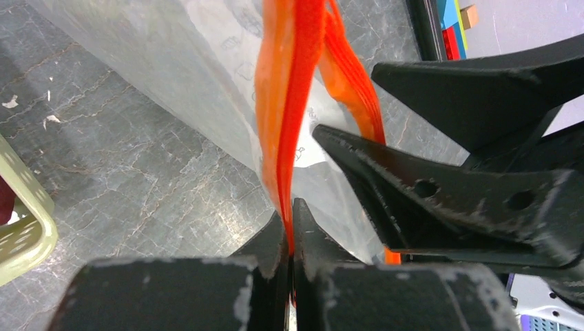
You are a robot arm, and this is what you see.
less depth (the spot at pixel [181, 123] vs the spot at pixel [534, 180]) = The spot at pixel [534, 180].
less depth (the spot at pixel [36, 158] vs the spot at pixel [196, 253]) = The spot at pixel [36, 158].
less depth (the spot at pixel [501, 139] vs the spot at pixel [82, 23]) = The spot at pixel [501, 139].
the spot at pixel [49, 105] camera range = 8.9 inches.
direct distance the spot at pixel [196, 253]–the spot at pixel [82, 23] = 8.7 inches.
real distance the spot at pixel [501, 139] to the spot at pixel [181, 123] = 9.9 inches.
dist the spot at pixel [49, 105] to the spot at pixel [36, 158] = 1.7 inches.
